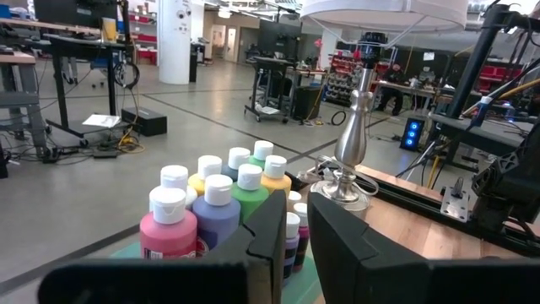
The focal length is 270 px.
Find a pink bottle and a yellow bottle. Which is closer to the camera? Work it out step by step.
Pink bottle: at (167, 224), depth ~ 23.7 cm
Yellow bottle: at (276, 181), depth ~ 35.2 cm
Depths: 23.7 < 35.2
Closer: pink bottle
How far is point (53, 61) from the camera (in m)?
2.402
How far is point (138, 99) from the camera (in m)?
4.301
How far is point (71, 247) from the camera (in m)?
1.419
